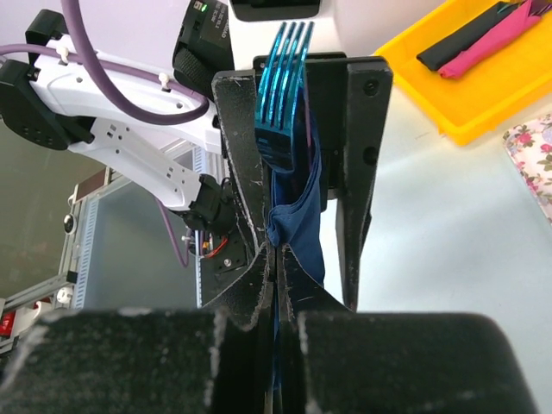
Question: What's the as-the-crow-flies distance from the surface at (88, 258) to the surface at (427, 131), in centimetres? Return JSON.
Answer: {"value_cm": 83.8}

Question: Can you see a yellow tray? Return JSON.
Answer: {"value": true}

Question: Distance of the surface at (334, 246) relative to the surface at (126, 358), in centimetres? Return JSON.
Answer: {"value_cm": 54.7}

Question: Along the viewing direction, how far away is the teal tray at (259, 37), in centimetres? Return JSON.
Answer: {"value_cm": null}

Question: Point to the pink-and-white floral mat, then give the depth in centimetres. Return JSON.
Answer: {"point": [530, 142], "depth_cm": 48.7}

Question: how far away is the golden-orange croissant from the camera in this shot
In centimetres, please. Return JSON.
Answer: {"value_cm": null}

